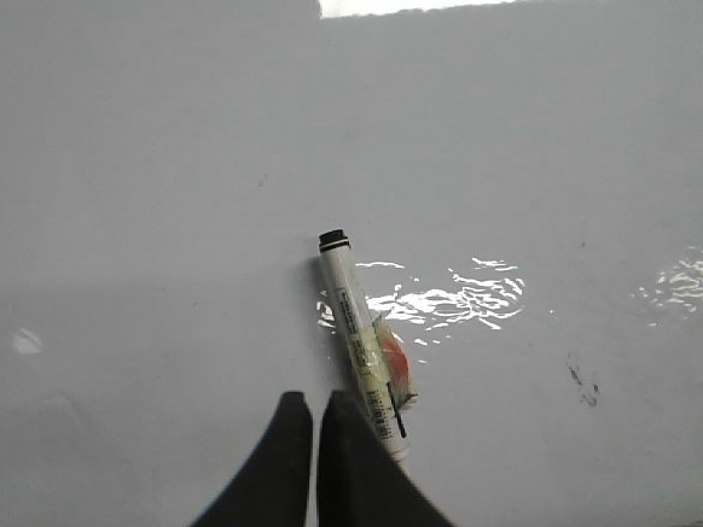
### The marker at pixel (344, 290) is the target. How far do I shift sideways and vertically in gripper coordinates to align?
1.7 cm to the right and 4.4 cm down.

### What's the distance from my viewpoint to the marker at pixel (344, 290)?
29.6 cm.

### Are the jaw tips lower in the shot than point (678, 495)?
No.

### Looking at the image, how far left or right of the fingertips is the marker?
1.7 cm to the right.

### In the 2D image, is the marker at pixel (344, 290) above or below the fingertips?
Above.

